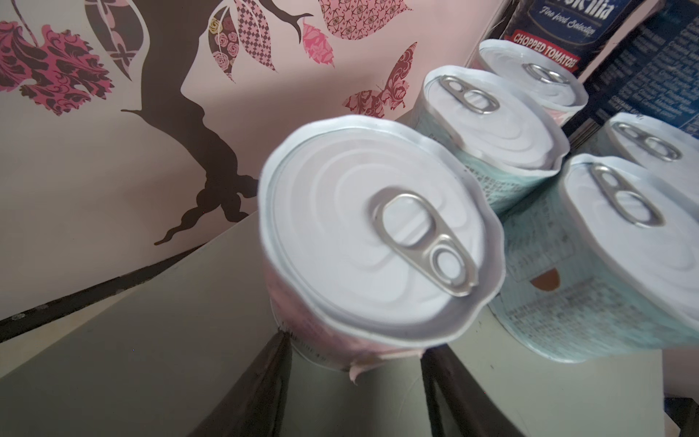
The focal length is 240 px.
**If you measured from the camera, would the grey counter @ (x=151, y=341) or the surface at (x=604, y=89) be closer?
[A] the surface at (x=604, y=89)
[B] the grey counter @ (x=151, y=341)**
B

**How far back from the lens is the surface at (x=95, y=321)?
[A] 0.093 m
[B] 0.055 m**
A

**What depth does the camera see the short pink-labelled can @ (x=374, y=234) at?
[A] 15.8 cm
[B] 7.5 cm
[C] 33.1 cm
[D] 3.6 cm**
B

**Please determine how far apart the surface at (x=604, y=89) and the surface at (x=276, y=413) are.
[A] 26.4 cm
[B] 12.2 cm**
A

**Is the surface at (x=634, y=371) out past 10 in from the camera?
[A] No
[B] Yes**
A

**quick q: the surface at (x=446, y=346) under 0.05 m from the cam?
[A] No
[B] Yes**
A

